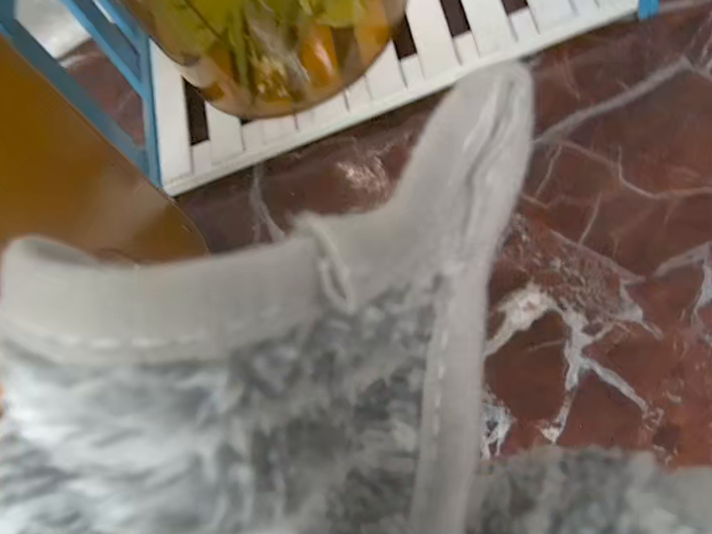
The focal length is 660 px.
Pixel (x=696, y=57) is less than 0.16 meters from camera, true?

No.

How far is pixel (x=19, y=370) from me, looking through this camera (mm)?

69 millimeters.

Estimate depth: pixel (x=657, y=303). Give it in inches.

Approximately 11.5 inches.

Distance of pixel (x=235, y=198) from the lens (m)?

Depth: 0.397 meters.

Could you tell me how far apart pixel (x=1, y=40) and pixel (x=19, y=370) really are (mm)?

Around 232 millimeters, point to point.

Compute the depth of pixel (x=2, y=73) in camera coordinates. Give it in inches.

Its depth is about 9.8 inches.

